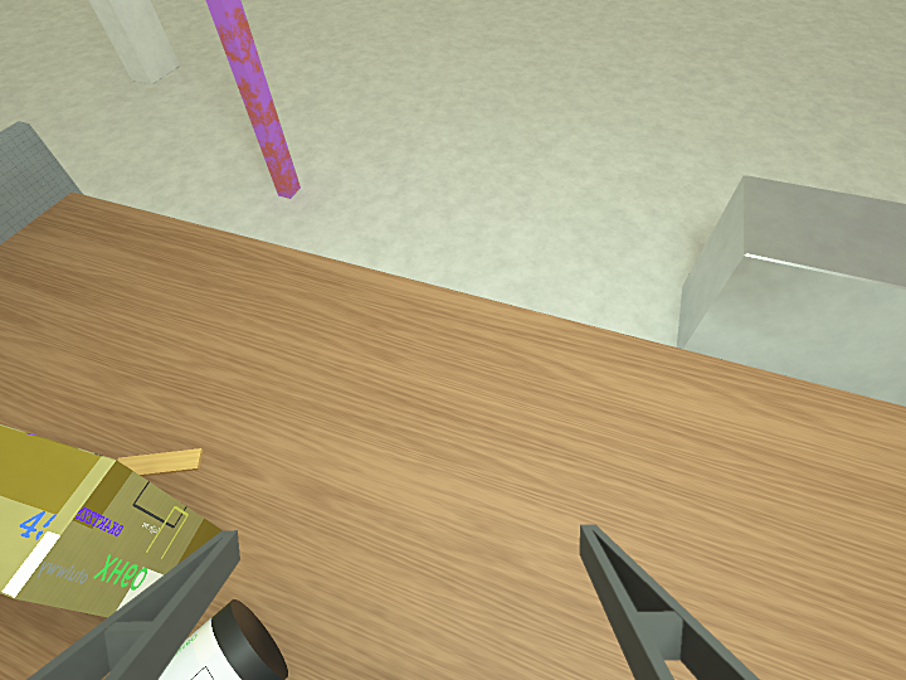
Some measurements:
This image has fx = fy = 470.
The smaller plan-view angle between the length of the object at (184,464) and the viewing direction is 84°.
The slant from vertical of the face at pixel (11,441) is 90°.
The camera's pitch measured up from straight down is 37°.
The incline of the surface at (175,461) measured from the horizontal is 0°.
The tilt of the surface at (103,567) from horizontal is 90°.
